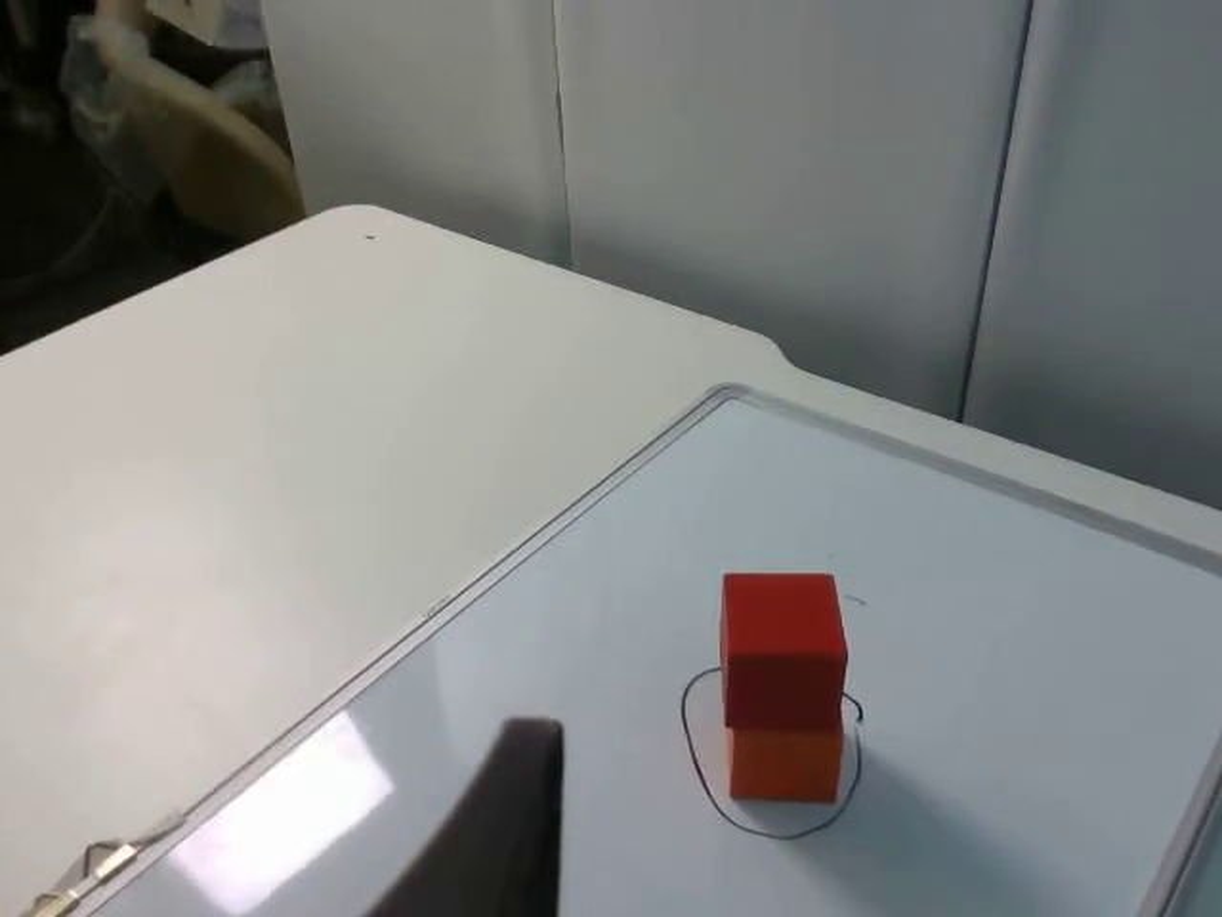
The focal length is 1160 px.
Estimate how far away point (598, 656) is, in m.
0.63
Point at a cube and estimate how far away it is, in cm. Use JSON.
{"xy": [783, 631], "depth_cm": 49.6}
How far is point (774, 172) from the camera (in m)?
0.89
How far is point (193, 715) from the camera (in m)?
0.61
